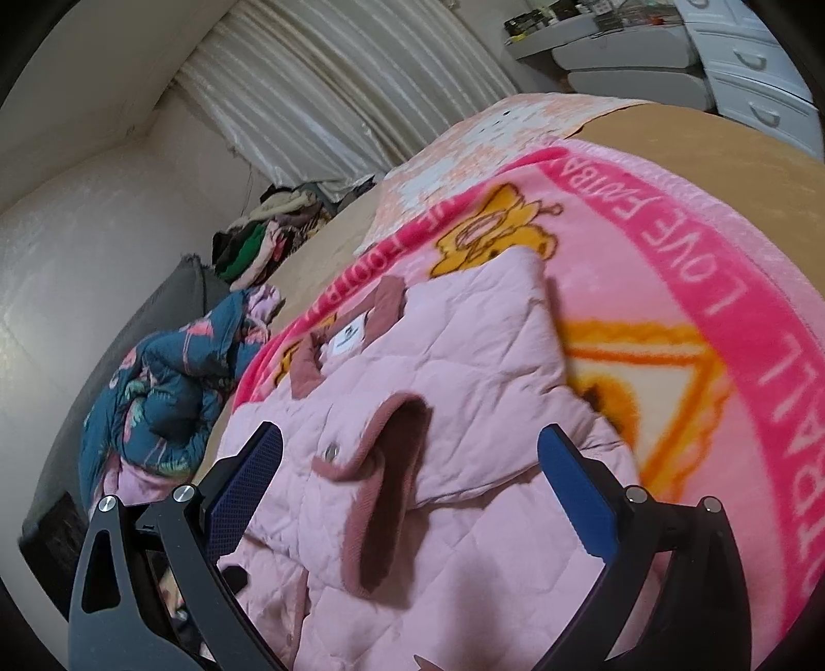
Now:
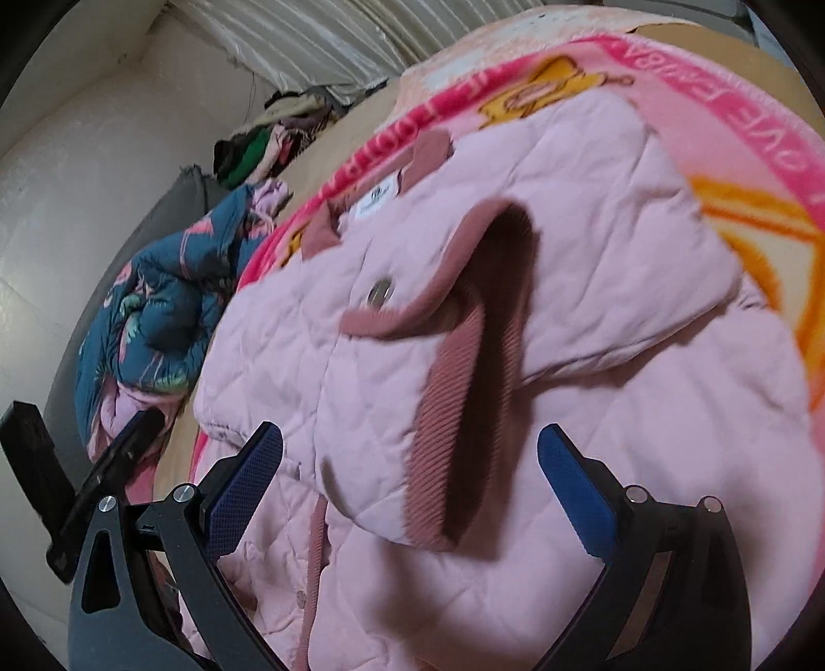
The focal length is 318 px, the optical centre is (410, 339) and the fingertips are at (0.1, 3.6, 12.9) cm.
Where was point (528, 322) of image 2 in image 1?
[420, 470]
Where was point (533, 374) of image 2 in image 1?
[422, 501]
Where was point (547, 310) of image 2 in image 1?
[431, 464]
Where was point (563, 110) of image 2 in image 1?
[476, 281]
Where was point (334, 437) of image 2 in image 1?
[308, 534]
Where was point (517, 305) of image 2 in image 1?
[411, 461]
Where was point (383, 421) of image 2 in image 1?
[331, 527]
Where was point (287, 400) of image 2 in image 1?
[281, 507]
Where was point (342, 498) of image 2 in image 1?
[312, 567]
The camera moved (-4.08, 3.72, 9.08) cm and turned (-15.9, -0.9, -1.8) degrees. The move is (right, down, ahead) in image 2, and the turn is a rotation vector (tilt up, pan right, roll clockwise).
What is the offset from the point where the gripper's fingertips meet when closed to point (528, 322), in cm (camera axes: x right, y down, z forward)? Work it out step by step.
Same point in image 1: (420, 470)
Lens distortion: small
With the camera's turn undone = (420, 470) rotated by (15.9, 0.9, 1.8) degrees = (422, 376)
Shift in x = 422 − 528 = -106 px
Pixels from centre = 422 − 410 = 12 px
Depth = (focal length × move right − pixels from centre × move ahead) ÷ shift = (318 × (-4.08) − 12 × 9.08) ÷ (-106) = (-1297.44 − 108.96) ÷ (-106) = -1406.4 ÷ (-106) = 13.3 cm
Right of the camera ≈ 5.2 cm
Down from the camera ≈ -0.7 cm
From the fingertips = (right, down, depth) − fingertips = (5.2, -0.7, 13.3) − (0.1, 3.6, 12.9) = (5.1, -4.3, 0.4) cm
Between the fingers? no
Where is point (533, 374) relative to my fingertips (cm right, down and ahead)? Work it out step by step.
Same point in image 1: (422, 501)
Lens distortion: small
With the camera's turn undone = (422, 501) rotated by (15.9, 0.9, 1.8) degrees = (422, 402)
Shift in x = 422 − 533 = -111 px
Pixels from centre = 422 − 410 = 12 px
Depth = (focal length × move right − pixels from centre × move ahead) ÷ shift = (318 × (-4.08) − 12 × 9.08) ÷ (-111) = (-1297.44 − 108.96) ÷ (-111) = -1406.4 ÷ (-111) = 12.7 cm
Right of the camera ≈ 5.3 cm
Down from the camera ≈ 1.5 cm
From the fingertips = (right, down, depth) − fingertips = (5.3, 1.5, 12.7) − (0.1, 3.6, 12.9) = (5.2, -2.1, -0.2) cm
Between the fingers? no
